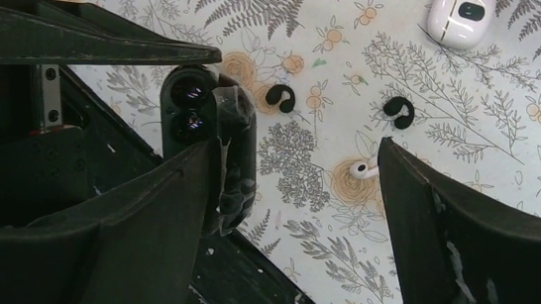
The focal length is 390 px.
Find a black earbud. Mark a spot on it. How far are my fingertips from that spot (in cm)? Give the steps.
Where the fingertips would meet: pixel (294, 150), depth ≈ 14.9 cm
Black earbud: pixel (274, 93), depth ≈ 34.5 cm
Forward = object depth − fingertip depth = 34.5 − 14.9 = 19.6 cm
Right of the fingertips ≈ -2.0 cm
Down from the fingertips ≈ -2.5 cm
Distance = √(forward² + right² + down²) = √(19.6² + (-2.0)² + (-2.5)²) = 19.9 cm
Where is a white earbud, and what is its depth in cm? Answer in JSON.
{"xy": [361, 170], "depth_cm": 32.2}
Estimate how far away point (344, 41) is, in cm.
34.0
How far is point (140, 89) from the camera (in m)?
0.392
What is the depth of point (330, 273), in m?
0.342
